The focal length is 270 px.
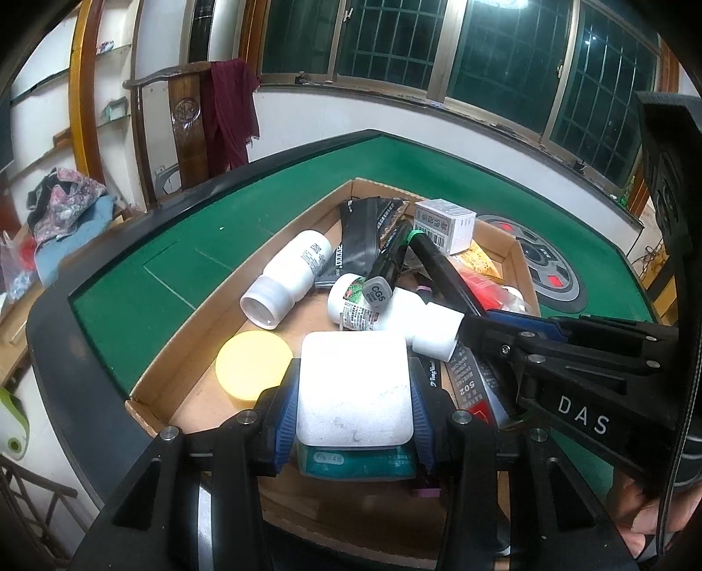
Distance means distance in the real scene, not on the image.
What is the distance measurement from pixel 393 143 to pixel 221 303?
25.48 inches

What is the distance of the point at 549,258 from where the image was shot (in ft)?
1.073

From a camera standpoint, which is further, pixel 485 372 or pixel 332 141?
pixel 332 141

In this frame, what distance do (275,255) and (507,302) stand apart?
0.571 ft

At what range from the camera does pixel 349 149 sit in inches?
19.77

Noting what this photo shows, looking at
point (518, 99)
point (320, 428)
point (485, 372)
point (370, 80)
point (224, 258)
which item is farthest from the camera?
point (370, 80)

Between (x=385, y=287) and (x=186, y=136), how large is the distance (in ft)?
3.288

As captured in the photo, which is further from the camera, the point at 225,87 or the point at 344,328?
the point at 225,87

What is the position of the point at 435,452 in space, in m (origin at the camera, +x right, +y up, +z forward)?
(0.024, -0.045, 0.066)

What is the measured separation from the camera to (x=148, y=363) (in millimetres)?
139

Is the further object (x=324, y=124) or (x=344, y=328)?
(x=324, y=124)

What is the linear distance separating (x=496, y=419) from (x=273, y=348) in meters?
0.120

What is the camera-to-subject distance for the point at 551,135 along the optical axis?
2.960ft

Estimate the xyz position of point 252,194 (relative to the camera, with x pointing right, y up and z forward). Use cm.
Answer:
(-12.8, 13.2, 31.1)

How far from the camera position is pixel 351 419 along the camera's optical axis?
3.92 inches

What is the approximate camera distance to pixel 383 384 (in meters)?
0.106

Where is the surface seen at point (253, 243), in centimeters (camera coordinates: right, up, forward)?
(-9.3, 5.2, 24.1)

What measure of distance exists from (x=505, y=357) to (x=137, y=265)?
30.0 centimetres

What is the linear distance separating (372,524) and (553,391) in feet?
0.341

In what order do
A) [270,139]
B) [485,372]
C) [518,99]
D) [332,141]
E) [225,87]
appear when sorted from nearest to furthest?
[485,372]
[332,141]
[225,87]
[518,99]
[270,139]

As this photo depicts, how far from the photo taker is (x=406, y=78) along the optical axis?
1119mm

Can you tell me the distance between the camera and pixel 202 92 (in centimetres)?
64.9

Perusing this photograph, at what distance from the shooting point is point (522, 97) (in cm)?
87.5
